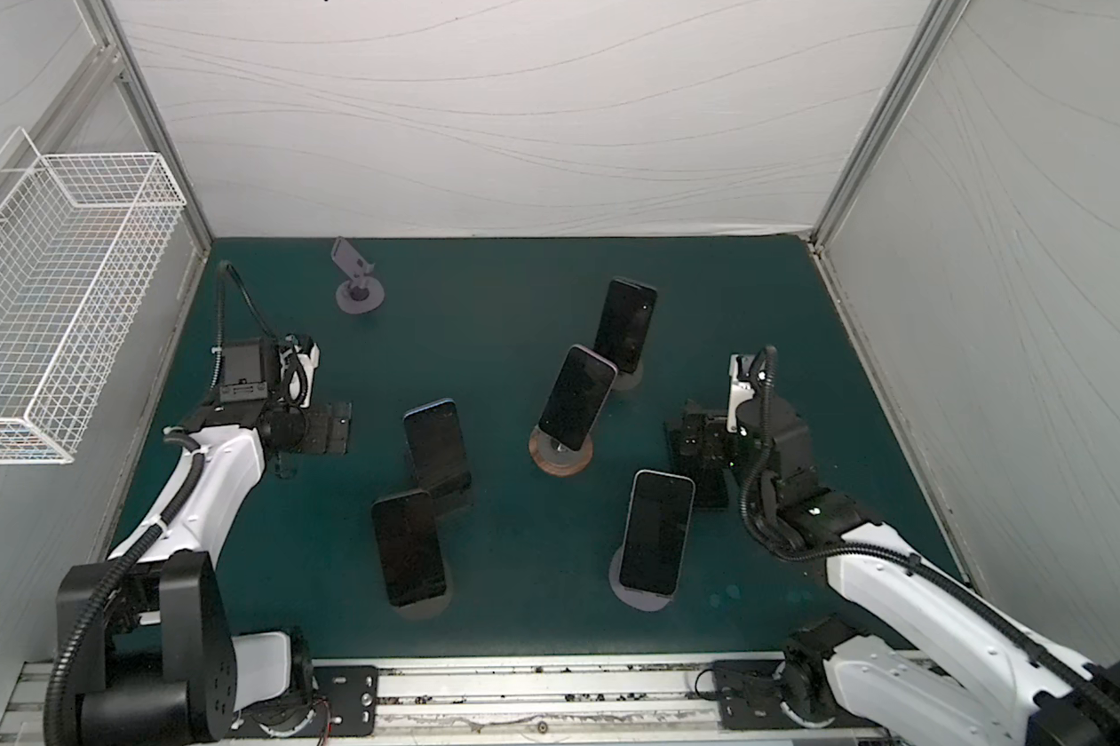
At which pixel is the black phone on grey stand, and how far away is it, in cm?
(692, 450), 81.4 cm
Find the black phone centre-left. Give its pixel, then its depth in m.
(433, 432), 0.823 m
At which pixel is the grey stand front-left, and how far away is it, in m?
(432, 607), 0.781 m
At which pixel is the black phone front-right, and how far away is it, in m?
(656, 535), 0.783 m
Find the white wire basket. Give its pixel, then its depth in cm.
(3, 337), 70.0 cm
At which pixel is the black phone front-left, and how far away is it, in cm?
(408, 535), 75.7 cm
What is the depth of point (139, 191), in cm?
72.9
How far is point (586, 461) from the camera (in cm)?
94.6
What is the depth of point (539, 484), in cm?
94.3
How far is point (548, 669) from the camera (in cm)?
78.4
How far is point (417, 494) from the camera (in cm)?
74.5
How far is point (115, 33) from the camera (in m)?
0.938
